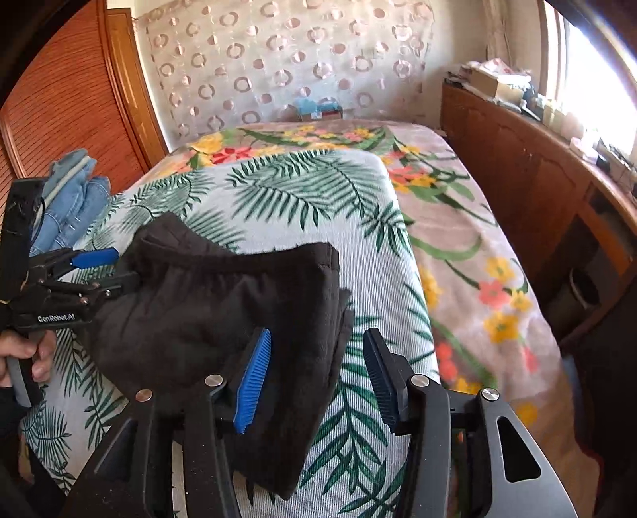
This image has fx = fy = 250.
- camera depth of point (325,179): 28 cm.
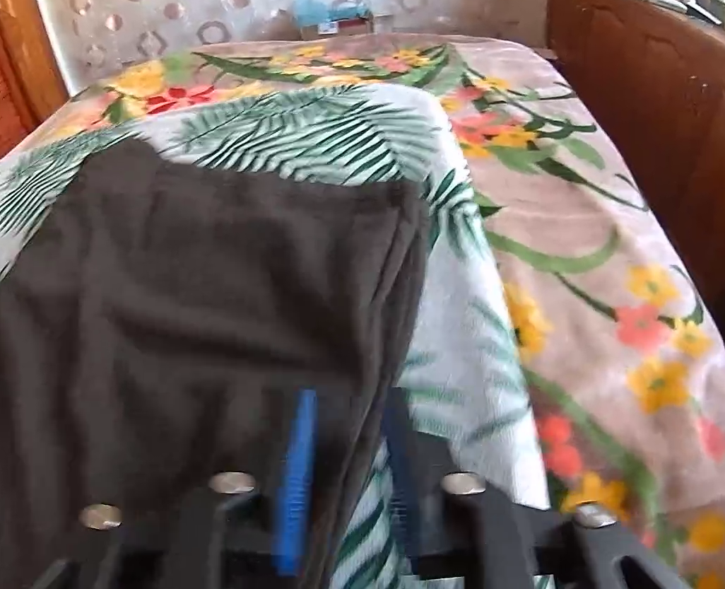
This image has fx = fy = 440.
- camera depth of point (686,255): 106 cm.
